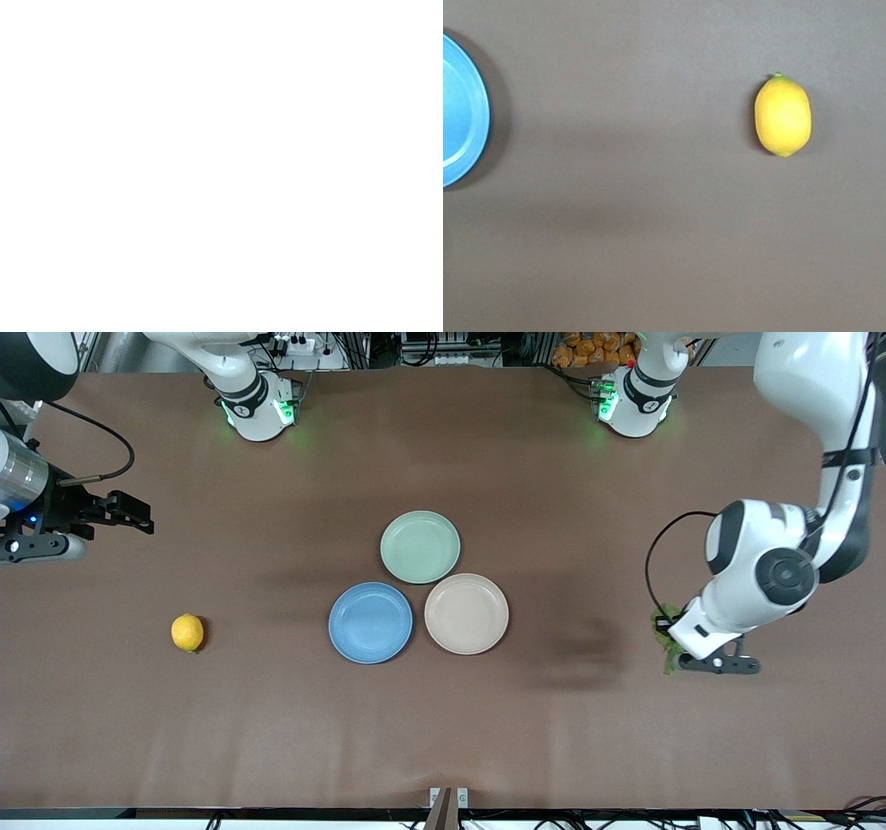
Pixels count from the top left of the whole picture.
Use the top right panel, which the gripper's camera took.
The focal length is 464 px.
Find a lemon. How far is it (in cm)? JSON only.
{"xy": [783, 115], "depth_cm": 49.1}
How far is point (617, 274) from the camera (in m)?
0.595
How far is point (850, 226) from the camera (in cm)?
57.6
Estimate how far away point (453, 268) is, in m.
0.598
